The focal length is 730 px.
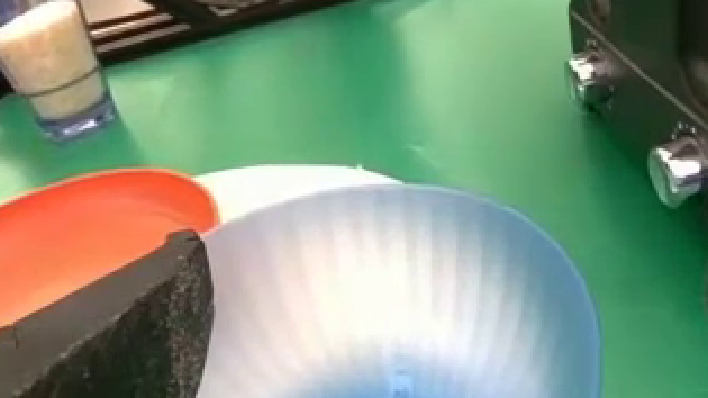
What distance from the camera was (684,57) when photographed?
27.5cm

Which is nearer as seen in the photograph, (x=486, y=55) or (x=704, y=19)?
(x=704, y=19)

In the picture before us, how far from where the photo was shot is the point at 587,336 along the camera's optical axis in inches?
7.68

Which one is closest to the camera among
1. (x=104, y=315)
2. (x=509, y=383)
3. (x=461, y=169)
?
(x=104, y=315)

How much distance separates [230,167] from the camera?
479 mm

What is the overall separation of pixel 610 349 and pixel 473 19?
388 millimetres

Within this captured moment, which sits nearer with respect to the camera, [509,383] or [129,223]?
[509,383]

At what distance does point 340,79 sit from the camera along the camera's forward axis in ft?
1.83

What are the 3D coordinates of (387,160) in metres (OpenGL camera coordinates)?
(0.021, 0.023, -0.433)

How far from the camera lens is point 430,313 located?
0.910ft

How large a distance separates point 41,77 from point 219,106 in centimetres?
13.7

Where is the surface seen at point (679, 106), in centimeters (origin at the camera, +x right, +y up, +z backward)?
(13.3, 3.8, -28.7)

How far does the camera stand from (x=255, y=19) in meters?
0.72

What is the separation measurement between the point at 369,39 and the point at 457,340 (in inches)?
15.68

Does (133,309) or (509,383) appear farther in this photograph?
(509,383)

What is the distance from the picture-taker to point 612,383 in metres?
0.26

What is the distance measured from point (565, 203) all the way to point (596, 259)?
4.4 cm

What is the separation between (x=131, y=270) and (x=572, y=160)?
324 millimetres

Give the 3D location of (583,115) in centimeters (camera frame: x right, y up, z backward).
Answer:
(13.6, 4.9, -41.8)

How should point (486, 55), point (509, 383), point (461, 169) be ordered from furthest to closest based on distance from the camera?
1. point (486, 55)
2. point (461, 169)
3. point (509, 383)

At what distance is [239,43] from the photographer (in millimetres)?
702

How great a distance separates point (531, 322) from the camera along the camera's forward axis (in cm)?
23.7

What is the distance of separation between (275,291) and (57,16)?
377mm
